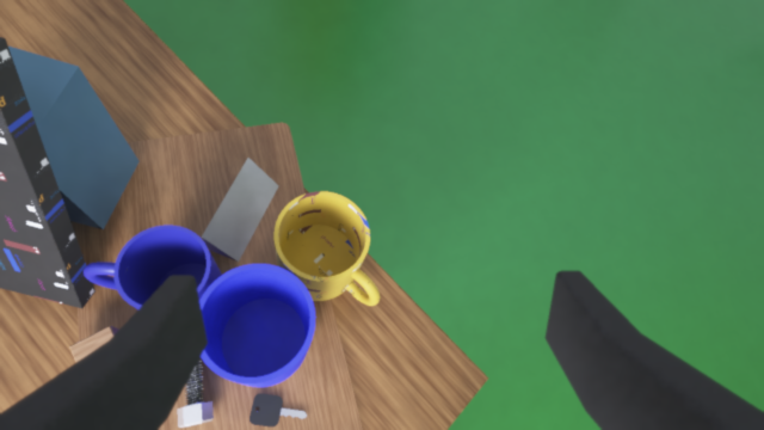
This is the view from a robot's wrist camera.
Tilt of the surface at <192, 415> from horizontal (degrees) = 0
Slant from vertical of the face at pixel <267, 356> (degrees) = 90
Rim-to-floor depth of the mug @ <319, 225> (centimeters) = 7.5
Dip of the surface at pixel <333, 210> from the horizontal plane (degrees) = 90
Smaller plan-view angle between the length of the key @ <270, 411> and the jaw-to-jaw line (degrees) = 9
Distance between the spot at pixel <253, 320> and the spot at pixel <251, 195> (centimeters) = 12.8
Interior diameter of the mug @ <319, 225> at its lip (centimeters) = 7.8
